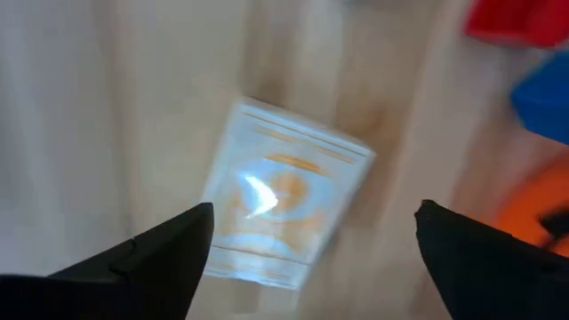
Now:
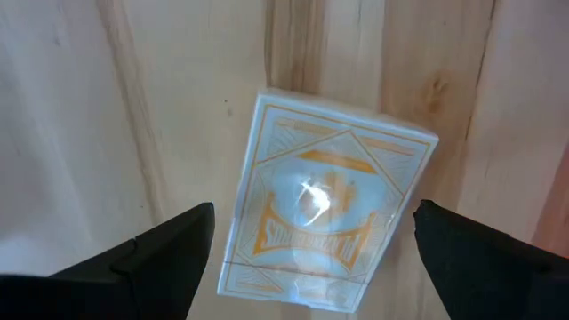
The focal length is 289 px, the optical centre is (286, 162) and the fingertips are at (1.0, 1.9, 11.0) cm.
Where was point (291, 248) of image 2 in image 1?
[248, 232]
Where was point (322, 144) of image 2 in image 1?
[283, 148]
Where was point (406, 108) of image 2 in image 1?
[353, 127]
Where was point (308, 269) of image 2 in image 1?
[260, 251]
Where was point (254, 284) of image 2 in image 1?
[213, 263]
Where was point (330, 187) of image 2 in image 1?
[286, 184]
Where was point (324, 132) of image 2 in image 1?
[286, 139]
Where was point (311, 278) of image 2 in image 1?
[262, 259]
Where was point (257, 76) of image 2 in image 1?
[236, 86]
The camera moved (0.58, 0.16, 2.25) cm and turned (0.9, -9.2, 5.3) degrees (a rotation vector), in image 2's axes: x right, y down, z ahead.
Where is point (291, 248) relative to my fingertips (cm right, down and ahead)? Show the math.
Match in image 1: (248, 232)
Lens distortion: small
Corrected for the turn = (248, 232) rotated by (-0.9, 9.2, -5.3) degrees = (301, 237)
Disparity in y = 237 − 248 = -11 px
Pixels from centre = 237 − 162 = 75 px
Depth = (focal length × move down − pixels from centre × move ahead) ÷ disparity = (289 × 0.16 − 75 × 2.25) ÷ (-11) = (46.24 − 168.75) ÷ (-11) = -122.51 ÷ (-11) = 11.1 cm
Right of the camera = (x − centre x) × depth ÷ focal length = (291 − 286) × 11.1 ÷ 289 = 0.2 cm
Down from the camera = (y − centre y) × depth ÷ focal length = (248 − 162) × 11.1 ÷ 289 = 3.3 cm
From the fingertips = (right, down, depth) − fingertips = (0.2, 3.3, 11.1) − (1.0, 1.9, 11.0) = (-0.8, 1.4, 0.1) cm
Would the fingertips close on that exact spot? maybe
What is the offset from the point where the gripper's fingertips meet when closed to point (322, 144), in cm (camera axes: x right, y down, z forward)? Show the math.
Match in image 1: (283, 148)
Lens distortion: small
Corrected for the turn = (283, 148) rotated by (-0.9, 9.2, -5.3) degrees = (329, 151)
Disparity in x = 329 − 322 = 7 px, too small to triangulate
Estimated depth ≈ 10.0 cm
Right of the camera = (x − centre x) × depth ÷ focal length = (322 − 286) × 10.0 ÷ 289 = 1.2 cm
Down from the camera = (y − centre y) × depth ÷ focal length = (144 − 162) × 10.0 ÷ 289 = -0.6 cm
From the fingertips = (right, down, depth) − fingertips = (1.2, -0.6, 10.0) − (1.0, 1.9, 11.0) = (0.2, -2.5, -1.0) cm
Would the fingertips close on that exact spot? no
